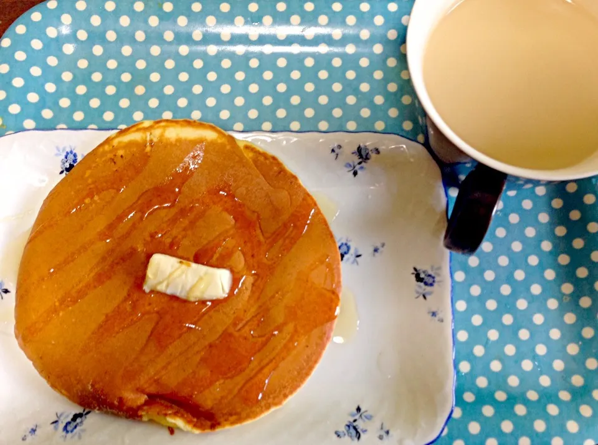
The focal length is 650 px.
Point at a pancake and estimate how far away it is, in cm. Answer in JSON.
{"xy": [159, 327], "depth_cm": 26.4}
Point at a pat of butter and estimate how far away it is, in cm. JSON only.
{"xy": [186, 278], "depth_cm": 25.9}
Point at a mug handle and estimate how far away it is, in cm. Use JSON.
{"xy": [474, 209], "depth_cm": 23.6}
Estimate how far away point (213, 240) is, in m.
0.271
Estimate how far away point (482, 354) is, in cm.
28.7
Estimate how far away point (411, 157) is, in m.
0.294
